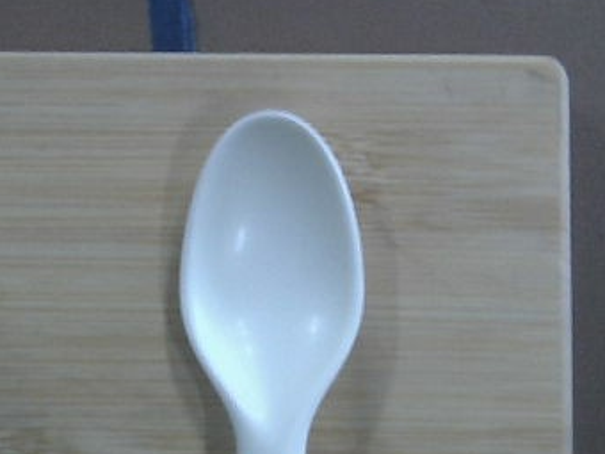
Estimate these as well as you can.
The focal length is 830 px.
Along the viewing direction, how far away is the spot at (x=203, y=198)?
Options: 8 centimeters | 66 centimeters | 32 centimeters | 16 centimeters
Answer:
16 centimeters
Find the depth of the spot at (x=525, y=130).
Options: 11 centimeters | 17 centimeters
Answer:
17 centimeters
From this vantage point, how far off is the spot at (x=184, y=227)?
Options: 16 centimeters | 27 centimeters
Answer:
16 centimeters
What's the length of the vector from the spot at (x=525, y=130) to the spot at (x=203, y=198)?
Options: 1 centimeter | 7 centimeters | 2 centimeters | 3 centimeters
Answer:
7 centimeters
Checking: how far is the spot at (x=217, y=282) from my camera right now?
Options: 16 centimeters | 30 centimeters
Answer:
16 centimeters
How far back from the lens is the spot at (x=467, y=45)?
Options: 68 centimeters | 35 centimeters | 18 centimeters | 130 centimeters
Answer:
18 centimeters
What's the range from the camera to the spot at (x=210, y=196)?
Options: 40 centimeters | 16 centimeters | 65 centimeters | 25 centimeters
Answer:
16 centimeters
